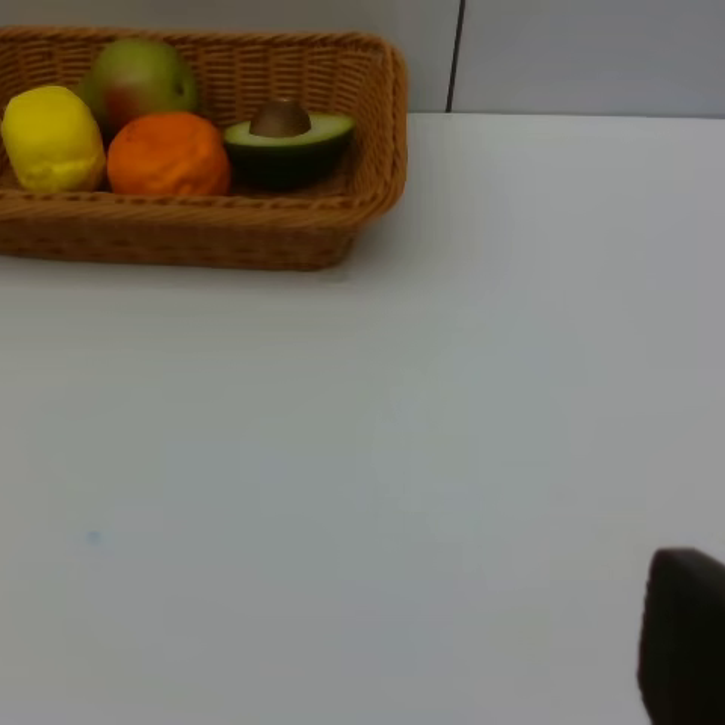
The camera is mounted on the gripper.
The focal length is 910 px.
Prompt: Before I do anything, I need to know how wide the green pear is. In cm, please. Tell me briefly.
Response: Around 5.0 cm, I'd say.

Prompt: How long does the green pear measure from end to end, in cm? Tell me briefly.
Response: It's about 7.3 cm long.

